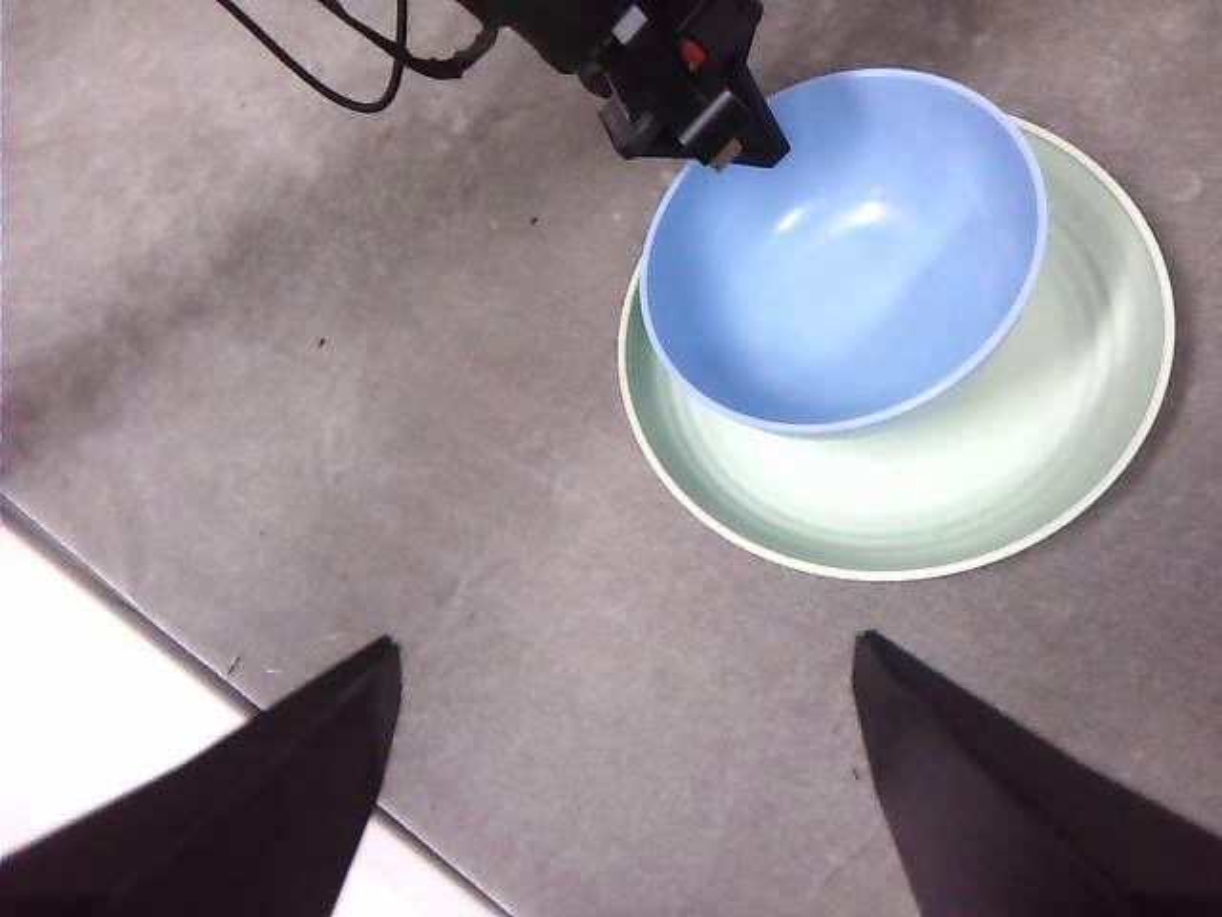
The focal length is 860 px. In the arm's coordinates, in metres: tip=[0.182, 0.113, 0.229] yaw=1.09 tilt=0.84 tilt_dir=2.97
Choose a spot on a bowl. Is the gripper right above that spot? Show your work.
Bowl: pixel (841, 249)
Where the gripper would land: (813, 770)
Offset right in the picture ≈ 0.031 m
Offset up in the picture ≈ 0.196 m
Picture right, in the arm's axes = (cos(yaw), sin(yaw)) = (cos(1.09), sin(1.09)) = (0.462, 0.887)
Picture up, in the arm's axes = (-sin(yaw), cos(yaw)) = (-0.887, 0.462)
Move = offset right × picture right + offset up × picture up = 0.031 × (0.462, 0.887) + 0.196 × (-0.887, 0.462) = (-0.160, 0.118) m
New position = tip + move = (0.182, 0.113) + (-0.160, 0.118) = (0.022, 0.231) m
Distance to move = √((-0.160)² + 0.118²) = 0.199 m
Lined up (within 0.02 m)? 0.199 ≥ 0.02, so no
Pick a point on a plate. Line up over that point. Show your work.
Plate: pixel (955, 507)
Where the gripper would land: (813, 770)
Offset right in the picture ≈ 0.061 m
Offset up in the picture ≈ 0.089 m
Picture right, in the arm's axes = (cos(yaw), sin(yaw)) = (cos(1.09), sin(1.09)) = (0.462, 0.887)
Picture up, in the arm's axes = (-sin(yaw), cos(yaw)) = (-0.887, 0.462)
Move = offset right × picture right + offset up × picture up = 0.061 × (0.462, 0.887) + 0.089 × (-0.887, 0.462) = (-0.051, 0.095) m
New position = tip + move = (0.182, 0.113) + (-0.051, 0.095) = (0.131, 0.208) m
Distance to move = √((-0.051)² + 0.095²) = 0.108 m
Lined up to begin with (within 0.02 m)? 0.108 ≥ 0.02, so no
